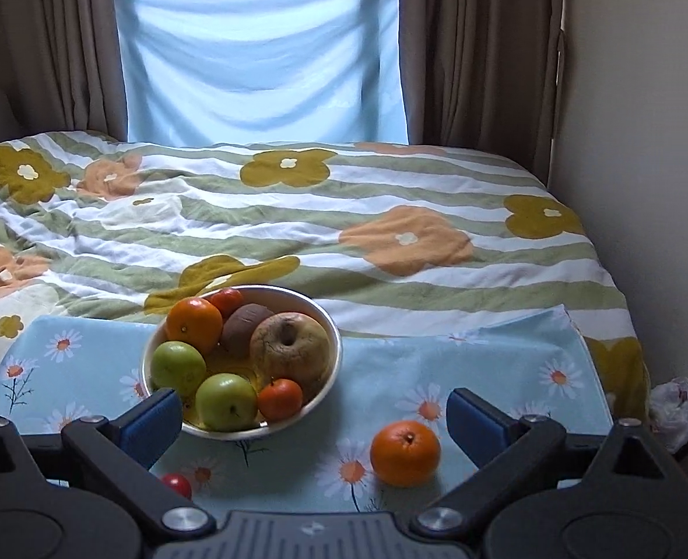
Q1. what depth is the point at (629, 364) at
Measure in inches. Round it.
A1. 24 in.

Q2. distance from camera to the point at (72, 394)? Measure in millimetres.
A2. 394 mm.

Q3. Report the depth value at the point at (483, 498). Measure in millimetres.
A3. 63 mm.

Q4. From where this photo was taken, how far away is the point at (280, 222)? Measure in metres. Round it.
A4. 1.02 m.

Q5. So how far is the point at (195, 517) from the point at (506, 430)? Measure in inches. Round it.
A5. 3 in.

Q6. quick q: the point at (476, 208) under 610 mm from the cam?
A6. No.

